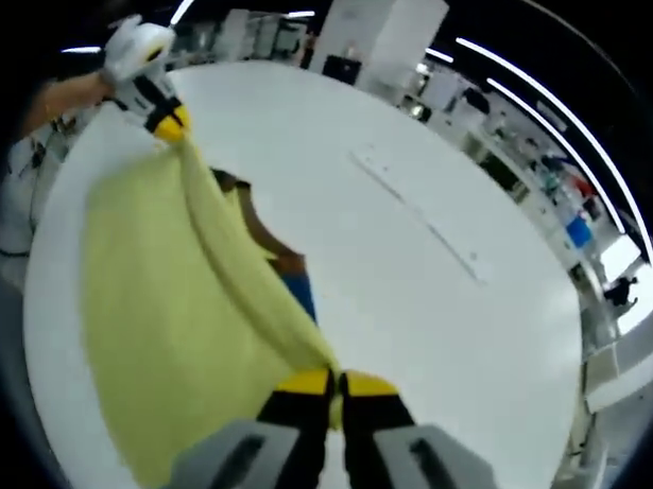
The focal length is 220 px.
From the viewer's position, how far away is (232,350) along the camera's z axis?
122 millimetres

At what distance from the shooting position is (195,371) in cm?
10.6

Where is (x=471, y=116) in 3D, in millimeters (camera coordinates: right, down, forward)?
(1359, -1282, 1541)

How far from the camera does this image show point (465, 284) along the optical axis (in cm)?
24.0

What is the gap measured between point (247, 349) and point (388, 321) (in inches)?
4.69

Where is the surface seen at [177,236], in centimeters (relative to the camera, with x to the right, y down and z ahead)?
(-12.9, -1.1, 16.4)

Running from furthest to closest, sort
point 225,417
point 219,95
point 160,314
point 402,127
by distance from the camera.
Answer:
point 402,127, point 219,95, point 160,314, point 225,417

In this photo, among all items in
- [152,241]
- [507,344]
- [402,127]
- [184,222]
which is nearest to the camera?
[152,241]

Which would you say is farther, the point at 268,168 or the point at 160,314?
the point at 268,168

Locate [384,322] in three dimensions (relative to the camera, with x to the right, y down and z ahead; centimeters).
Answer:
(5.1, 6.8, 18.0)

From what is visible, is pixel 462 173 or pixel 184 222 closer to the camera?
pixel 184 222

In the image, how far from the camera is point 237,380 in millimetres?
111

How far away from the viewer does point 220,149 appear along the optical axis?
0.946 feet

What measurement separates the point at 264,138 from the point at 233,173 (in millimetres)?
120

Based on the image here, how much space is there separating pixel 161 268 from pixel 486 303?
357 millimetres

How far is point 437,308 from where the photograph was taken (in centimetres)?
20.5

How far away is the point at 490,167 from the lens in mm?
2207

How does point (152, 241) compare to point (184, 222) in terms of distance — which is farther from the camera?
point (184, 222)

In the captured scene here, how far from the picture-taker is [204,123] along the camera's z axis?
1.115ft

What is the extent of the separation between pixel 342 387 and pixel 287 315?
0.186ft

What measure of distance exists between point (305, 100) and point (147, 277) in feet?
2.007

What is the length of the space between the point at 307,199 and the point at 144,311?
7.94 inches

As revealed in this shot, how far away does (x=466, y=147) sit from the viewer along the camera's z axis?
71.48 inches
